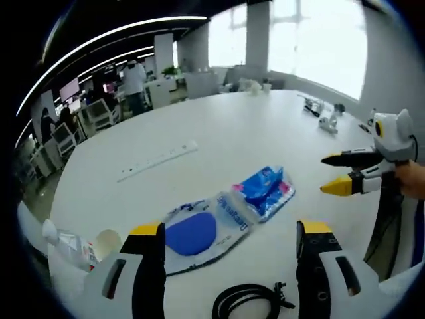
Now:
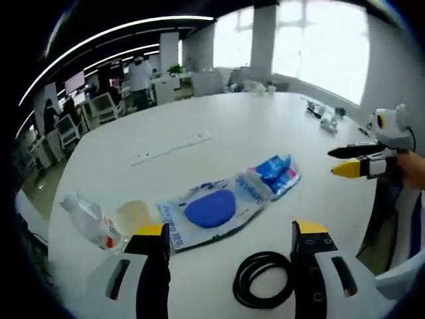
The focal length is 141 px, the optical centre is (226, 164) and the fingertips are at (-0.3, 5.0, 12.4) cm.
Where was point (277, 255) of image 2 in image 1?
[258, 287]
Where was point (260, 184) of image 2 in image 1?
[244, 206]
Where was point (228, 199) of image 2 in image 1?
[209, 223]
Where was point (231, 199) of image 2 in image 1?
[212, 224]
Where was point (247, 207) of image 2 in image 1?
[228, 234]
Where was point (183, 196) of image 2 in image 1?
[161, 219]
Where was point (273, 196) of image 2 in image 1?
[261, 218]
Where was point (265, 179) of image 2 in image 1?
[251, 199]
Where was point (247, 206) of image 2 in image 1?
[228, 232]
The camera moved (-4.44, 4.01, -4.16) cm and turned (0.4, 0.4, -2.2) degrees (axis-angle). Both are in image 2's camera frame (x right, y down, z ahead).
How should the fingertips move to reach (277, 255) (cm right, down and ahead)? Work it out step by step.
Match in image 1: (258, 287)
Lens distortion: too large to triangulate
Estimated depth ≈ 19.5 cm
Right of the camera ≈ 8.8 cm
Down from the camera ≈ 15.7 cm
From the fingertips = (right, down, depth) - fingertips = (8.8, 15.7, 19.5) - (-0.3, 5.0, 12.4) = (9.1, 10.7, 7.1) cm
Between the fingers? no
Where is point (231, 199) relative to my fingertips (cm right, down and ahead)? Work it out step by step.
Match in image 1: (212, 224)
Lens distortion: too large to triangulate
Estimated depth ≈ 29.1 cm
Right of the camera ≈ 1.1 cm
Down from the camera ≈ 7.4 cm
From the fingertips = (right, down, depth) - fingertips = (1.1, 7.4, 29.1) - (-0.3, 5.0, 12.4) = (1.4, 2.4, 16.7) cm
Between the fingers? no
